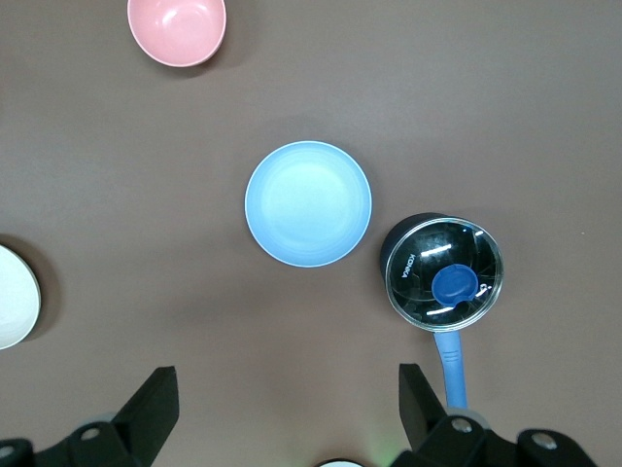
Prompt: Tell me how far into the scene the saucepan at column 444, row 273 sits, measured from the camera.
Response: About 49.2 centimeters from the camera.

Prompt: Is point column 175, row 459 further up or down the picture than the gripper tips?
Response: Point column 175, row 459 is further down in the picture.

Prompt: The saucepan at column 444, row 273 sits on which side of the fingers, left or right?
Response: It's right for the saucepan at column 444, row 273.

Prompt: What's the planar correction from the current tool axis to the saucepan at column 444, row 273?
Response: The gripper should go 18.6 centimeters right and 2.9 centimeters down.

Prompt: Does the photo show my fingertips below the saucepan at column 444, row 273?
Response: Yes.

